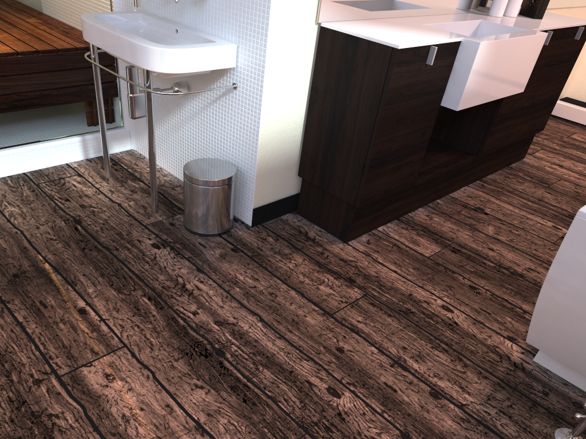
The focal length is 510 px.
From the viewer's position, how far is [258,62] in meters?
1.87

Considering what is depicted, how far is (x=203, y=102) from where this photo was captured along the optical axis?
7.22 feet

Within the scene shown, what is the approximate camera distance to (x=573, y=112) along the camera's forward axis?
411 centimetres

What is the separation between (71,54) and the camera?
7.79ft

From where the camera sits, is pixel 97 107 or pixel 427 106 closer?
pixel 427 106

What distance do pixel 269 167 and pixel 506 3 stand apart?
4.96 ft

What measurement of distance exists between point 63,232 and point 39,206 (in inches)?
10.1

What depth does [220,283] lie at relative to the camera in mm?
1922

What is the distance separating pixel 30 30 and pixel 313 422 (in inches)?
79.4

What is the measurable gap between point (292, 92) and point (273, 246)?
2.09 ft

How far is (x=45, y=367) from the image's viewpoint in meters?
1.51

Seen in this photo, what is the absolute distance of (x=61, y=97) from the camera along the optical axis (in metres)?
2.44

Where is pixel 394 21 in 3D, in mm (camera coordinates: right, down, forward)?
(425, -914, 2121)

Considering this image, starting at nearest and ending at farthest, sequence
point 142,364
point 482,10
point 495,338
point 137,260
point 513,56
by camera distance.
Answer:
1. point 142,364
2. point 495,338
3. point 137,260
4. point 513,56
5. point 482,10

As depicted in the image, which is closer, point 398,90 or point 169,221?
point 398,90

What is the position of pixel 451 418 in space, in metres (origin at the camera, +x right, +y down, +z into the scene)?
(0.48, 0.54, 1.53)

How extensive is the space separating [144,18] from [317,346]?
1589 millimetres

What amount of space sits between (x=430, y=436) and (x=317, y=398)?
342mm

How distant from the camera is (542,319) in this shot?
1.55m

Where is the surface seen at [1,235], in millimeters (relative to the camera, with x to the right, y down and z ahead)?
(-1164, -18, 2025)

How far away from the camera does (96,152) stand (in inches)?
106

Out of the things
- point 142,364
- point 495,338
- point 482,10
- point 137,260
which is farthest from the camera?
point 482,10

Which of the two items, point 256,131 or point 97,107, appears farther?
point 97,107
